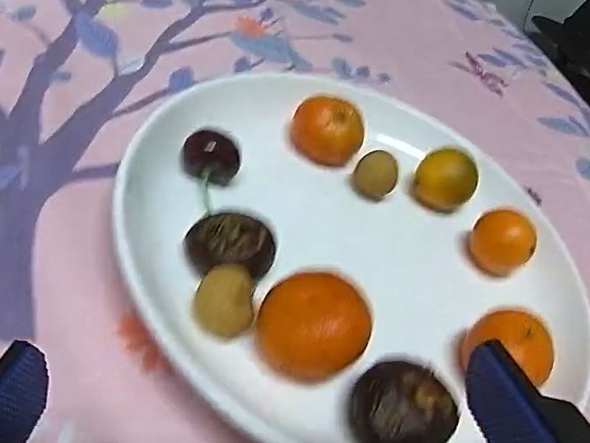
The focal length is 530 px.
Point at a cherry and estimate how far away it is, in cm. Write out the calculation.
Location: (210, 154)
Edges: (182, 147), (239, 166)
Size in pixels = √((239 - 182)² + (166 - 147)²) = 60 px
Real size ≈ 3.0 cm
Depth = focal length × real size / size in pixels = 530 × 3.0 / 60 = 26.5 cm
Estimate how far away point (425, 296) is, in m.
0.26
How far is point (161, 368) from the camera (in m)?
0.19
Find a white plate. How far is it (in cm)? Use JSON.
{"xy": [329, 231], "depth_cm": 27.2}
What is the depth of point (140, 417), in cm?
17.6
